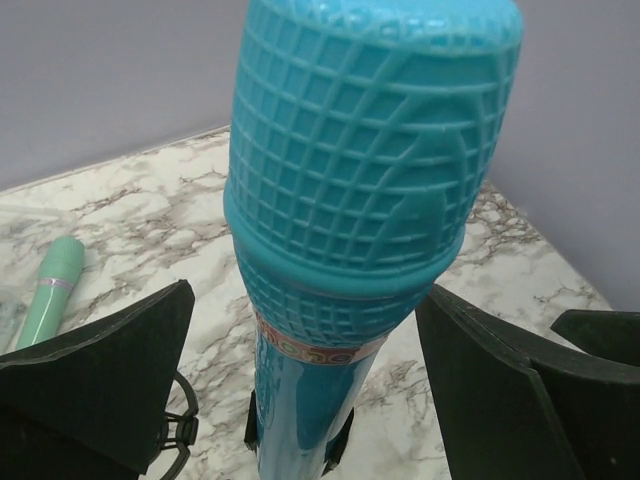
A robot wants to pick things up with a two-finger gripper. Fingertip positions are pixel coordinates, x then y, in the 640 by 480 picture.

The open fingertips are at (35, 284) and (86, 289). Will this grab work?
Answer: Yes

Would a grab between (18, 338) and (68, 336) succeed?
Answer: No

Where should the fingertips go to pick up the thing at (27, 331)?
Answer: [[30, 284], [87, 296]]

